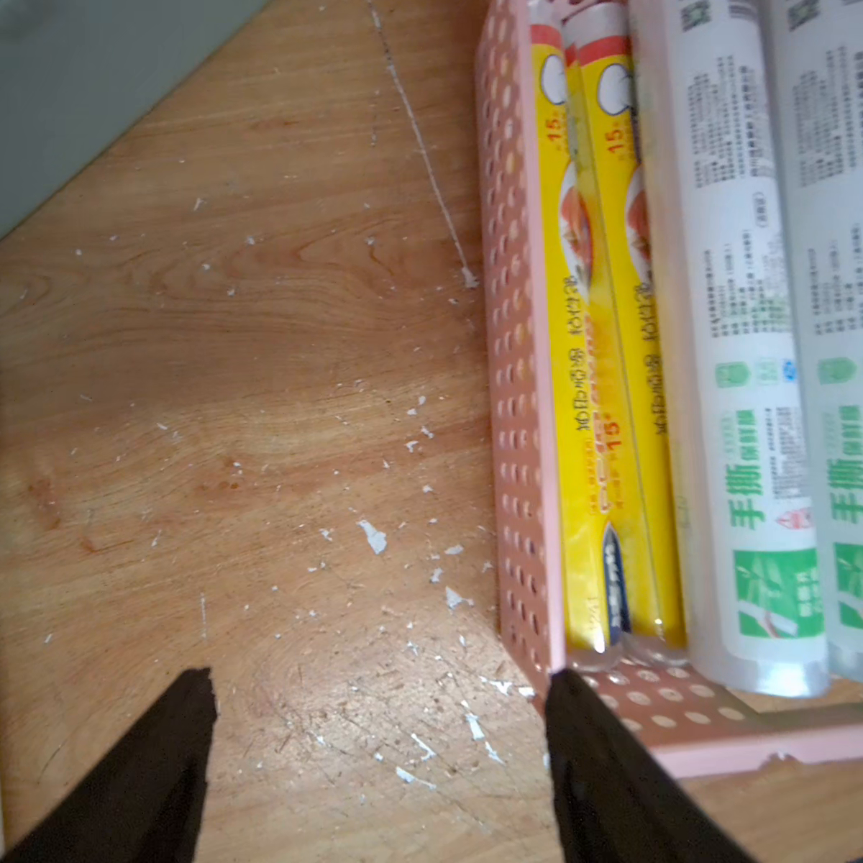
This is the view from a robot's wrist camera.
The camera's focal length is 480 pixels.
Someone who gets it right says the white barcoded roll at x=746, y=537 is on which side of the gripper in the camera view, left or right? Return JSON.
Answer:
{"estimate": "right"}
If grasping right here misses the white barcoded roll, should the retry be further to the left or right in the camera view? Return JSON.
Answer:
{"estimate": "right"}
